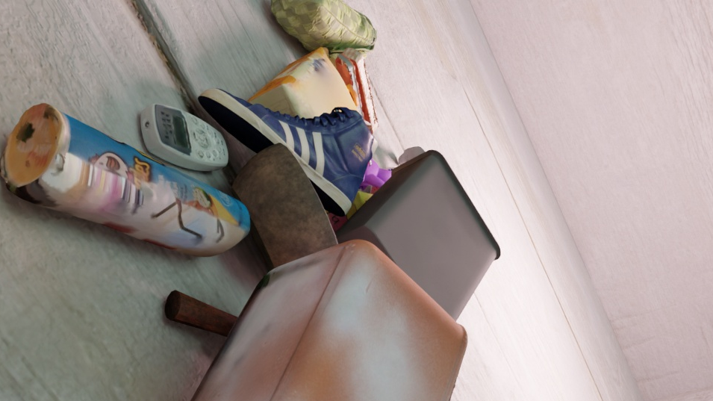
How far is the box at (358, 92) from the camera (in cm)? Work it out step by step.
Opposite edges: (332, 51), (374, 131)
True span across the view ≈ 14.8 cm
Span in the image = √((374 - 332)² + (131 - 51)²) = 90 px
Focal length ≈ 690 px
Distance = focal length · true span / span in the image = 690 · 14.8 / 90 = 113.5 cm
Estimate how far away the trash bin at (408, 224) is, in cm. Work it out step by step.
Opposite edges: (372, 194), (487, 271)
True span across the view ≈ 18.8 cm
Span in the image = √((487 - 372)² + (271 - 194)²) = 138 px
Distance = focal length · true span / span in the image = 690 · 18.8 / 138 = 94.0 cm
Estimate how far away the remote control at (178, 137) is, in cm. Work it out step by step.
Opposite edges: (139, 125), (228, 154)
True span across the view ≈ 10.3 cm
Span in the image = √((228 - 139)² + (154 - 125)²) = 94 px
Distance = focal length · true span / span in the image = 690 · 10.3 / 94 = 75.6 cm
